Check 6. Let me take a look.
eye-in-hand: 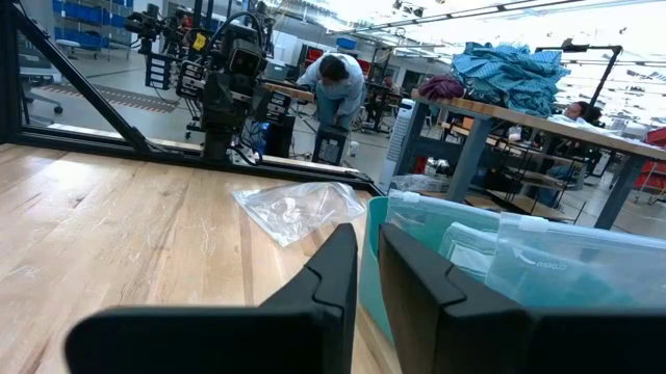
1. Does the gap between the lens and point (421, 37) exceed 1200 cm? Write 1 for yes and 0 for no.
0
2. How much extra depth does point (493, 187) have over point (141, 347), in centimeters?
239 cm
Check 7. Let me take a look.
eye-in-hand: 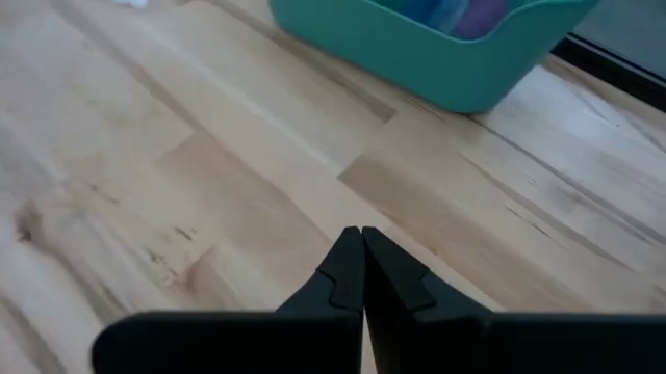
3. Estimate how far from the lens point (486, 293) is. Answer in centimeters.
22 cm
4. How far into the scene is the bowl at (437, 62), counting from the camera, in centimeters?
26 cm
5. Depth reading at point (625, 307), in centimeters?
22 cm
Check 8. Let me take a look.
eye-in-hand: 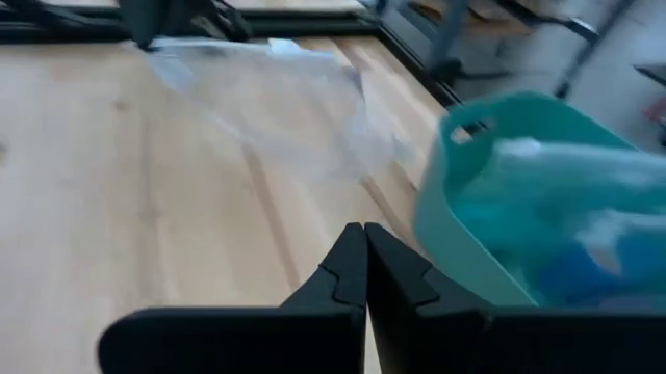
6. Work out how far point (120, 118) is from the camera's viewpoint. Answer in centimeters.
39 cm
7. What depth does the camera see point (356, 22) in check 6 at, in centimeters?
507 cm
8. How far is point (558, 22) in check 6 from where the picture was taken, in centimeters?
411 cm
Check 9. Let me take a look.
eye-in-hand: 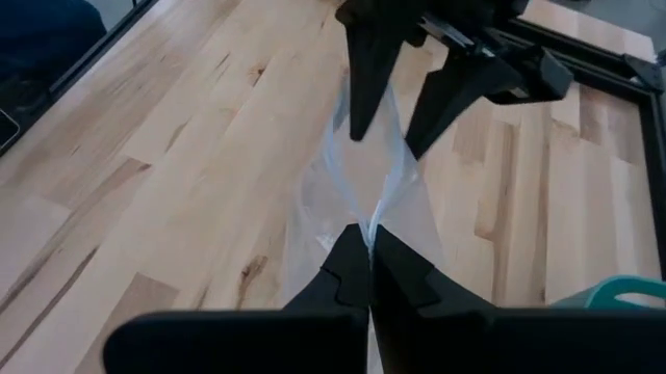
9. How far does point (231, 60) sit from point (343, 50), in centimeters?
16 cm
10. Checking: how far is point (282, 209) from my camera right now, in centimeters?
36 cm
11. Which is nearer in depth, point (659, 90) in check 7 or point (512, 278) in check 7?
point (512, 278) in check 7
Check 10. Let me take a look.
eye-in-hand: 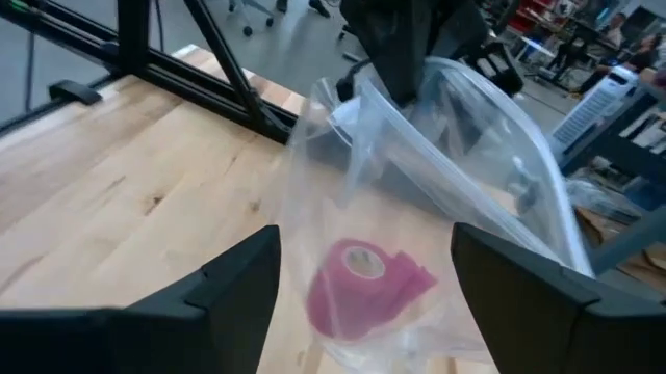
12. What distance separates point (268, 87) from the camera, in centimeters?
68 cm
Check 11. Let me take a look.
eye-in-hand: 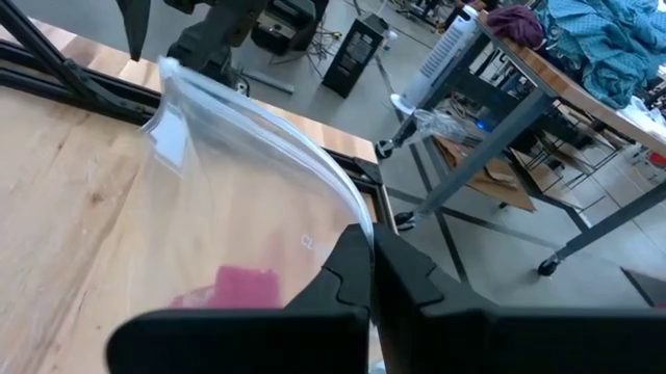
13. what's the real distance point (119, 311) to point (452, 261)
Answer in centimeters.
178 cm
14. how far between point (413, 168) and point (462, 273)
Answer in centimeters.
81 cm
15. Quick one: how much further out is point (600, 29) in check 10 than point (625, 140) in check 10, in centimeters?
290 cm
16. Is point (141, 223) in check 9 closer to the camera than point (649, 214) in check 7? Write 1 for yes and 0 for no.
0
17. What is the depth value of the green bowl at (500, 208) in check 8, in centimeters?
29 cm
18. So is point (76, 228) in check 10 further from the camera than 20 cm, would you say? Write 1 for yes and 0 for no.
1
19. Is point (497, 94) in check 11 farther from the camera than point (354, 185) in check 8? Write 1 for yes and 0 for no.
1
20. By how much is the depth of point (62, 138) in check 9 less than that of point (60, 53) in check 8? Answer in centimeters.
9 cm
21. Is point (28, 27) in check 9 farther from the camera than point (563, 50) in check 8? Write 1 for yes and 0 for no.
0
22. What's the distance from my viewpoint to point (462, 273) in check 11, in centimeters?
183 cm
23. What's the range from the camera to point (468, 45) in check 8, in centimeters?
249 cm
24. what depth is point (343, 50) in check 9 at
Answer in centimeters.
48 cm
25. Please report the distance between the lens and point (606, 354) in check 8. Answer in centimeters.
3 cm
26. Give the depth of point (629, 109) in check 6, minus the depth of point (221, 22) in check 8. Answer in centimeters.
306 cm
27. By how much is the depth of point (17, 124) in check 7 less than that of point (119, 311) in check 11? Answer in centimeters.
7 cm
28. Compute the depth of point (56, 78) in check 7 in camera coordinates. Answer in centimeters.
31 cm
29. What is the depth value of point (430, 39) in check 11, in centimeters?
518 cm
